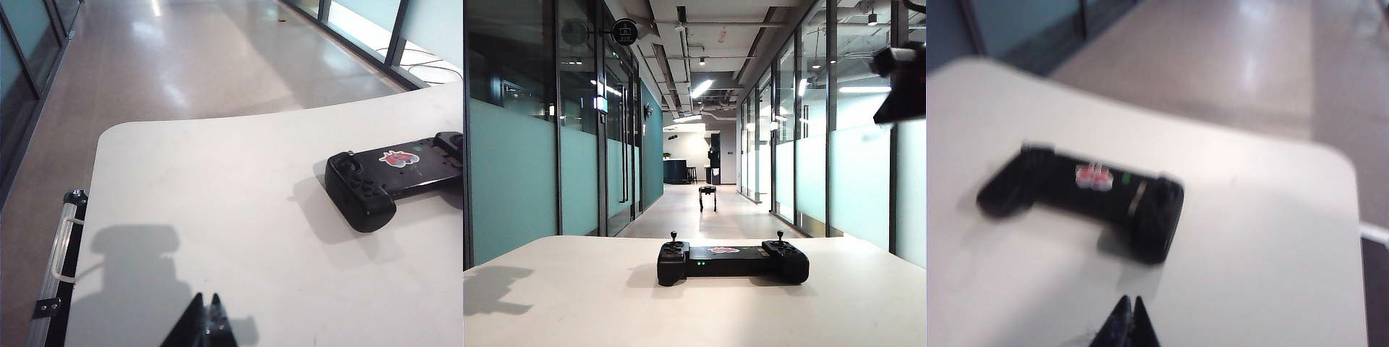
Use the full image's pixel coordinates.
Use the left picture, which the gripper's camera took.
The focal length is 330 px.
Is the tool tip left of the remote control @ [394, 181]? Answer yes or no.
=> yes
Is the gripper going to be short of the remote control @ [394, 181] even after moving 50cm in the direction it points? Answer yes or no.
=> no
